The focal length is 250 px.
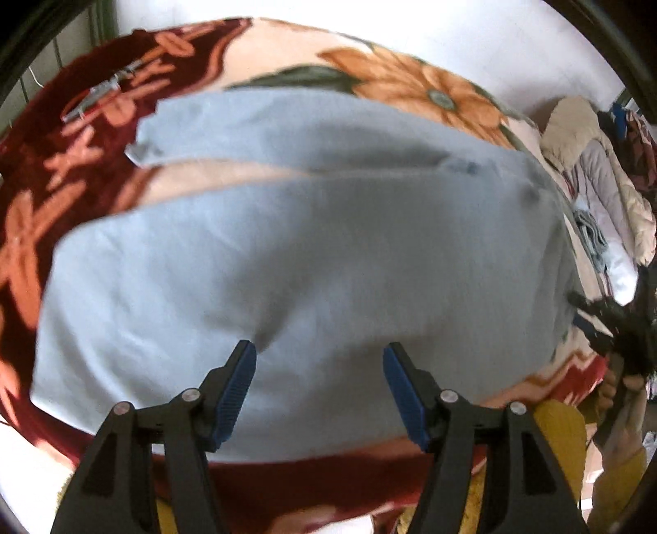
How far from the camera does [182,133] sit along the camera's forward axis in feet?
0.62

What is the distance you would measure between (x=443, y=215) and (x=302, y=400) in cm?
17.8

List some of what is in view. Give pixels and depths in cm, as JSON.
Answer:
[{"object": "floral blanket", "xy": [415, 86], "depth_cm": 36.7}]

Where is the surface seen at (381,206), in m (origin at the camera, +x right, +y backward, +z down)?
(0.047, -0.179, -0.056)

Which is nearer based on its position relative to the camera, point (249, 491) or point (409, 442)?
point (249, 491)

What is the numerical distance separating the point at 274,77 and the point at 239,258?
0.31 metres

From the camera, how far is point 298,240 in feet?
0.53

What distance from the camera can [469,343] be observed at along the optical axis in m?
0.17

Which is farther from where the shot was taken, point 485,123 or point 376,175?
point 485,123

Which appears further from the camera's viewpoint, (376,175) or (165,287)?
(376,175)

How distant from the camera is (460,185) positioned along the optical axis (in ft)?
0.68

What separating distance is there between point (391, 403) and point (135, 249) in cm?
19.5

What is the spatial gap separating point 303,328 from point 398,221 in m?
0.11

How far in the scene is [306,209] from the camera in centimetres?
16.7

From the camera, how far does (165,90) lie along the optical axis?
0.23 meters

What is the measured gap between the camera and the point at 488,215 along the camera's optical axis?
0.20m

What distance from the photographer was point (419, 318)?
0.16 m

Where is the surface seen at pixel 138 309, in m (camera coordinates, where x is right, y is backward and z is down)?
(-0.110, -0.125, 0.018)
